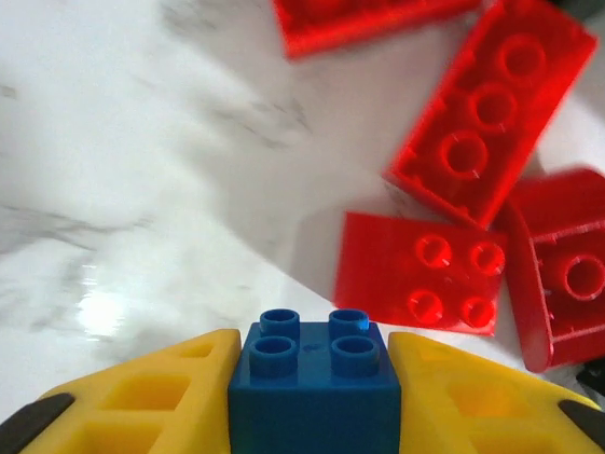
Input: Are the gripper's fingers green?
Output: No, they're yellow.
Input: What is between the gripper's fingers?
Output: A blue toy brick.
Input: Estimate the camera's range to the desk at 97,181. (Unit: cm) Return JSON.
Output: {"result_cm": 13.9}
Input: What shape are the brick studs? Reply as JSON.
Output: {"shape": "cylindrical"}
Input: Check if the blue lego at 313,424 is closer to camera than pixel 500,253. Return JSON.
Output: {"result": true}
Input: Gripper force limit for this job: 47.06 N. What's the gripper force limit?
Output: The gripper force limit is 47.06 N.
